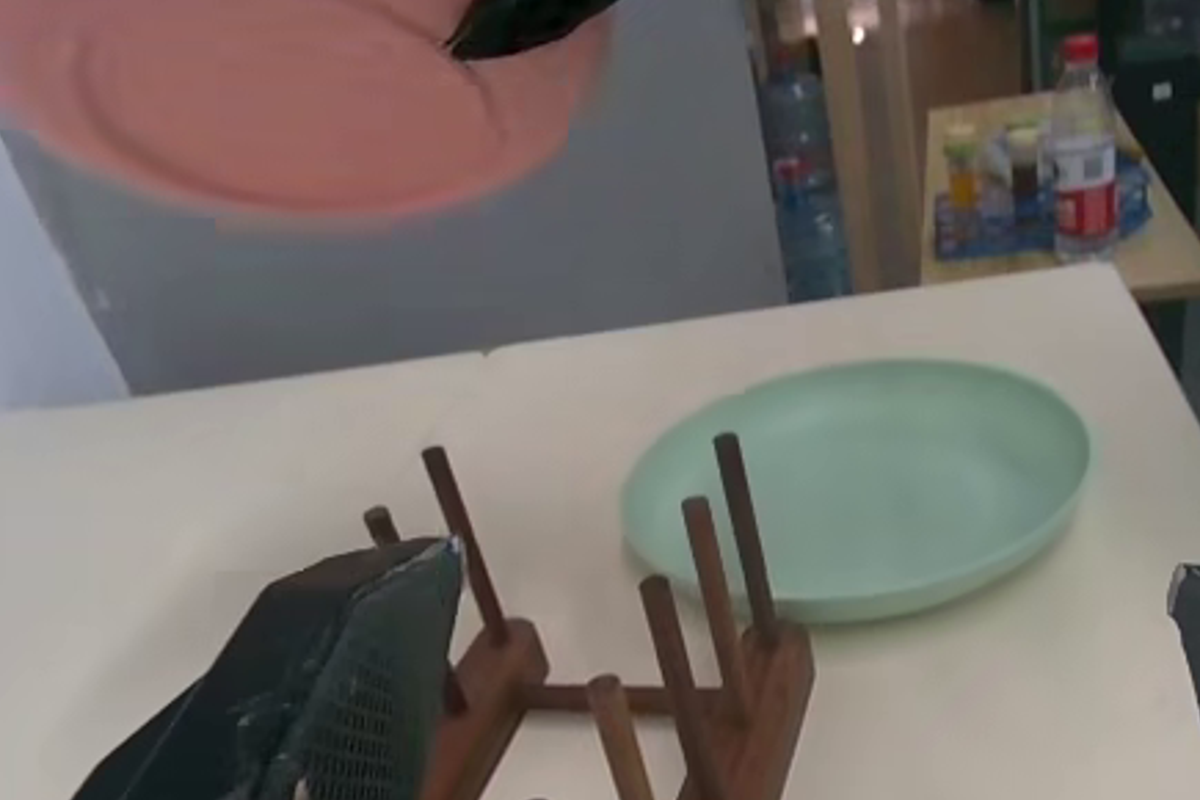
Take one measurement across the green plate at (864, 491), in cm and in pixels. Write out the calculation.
Real size ≈ 18.1 cm
Edge pixels: (626, 521), (1088, 464)
Size in pixels = √((1088 - 626)² + (521 - 464)²) = 466 px
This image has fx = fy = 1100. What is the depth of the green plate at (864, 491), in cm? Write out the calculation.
Depth = focal length · real size / size in pixels = 1100 · 18.1 / 466 = 42.7 cm
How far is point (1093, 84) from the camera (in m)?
1.022
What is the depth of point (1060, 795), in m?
0.301
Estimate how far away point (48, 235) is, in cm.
78.4
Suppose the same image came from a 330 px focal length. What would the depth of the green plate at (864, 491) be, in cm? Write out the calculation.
Depth = focal length · real size / size in pixels = 330 · 18.1 / 466 = 12.8 cm
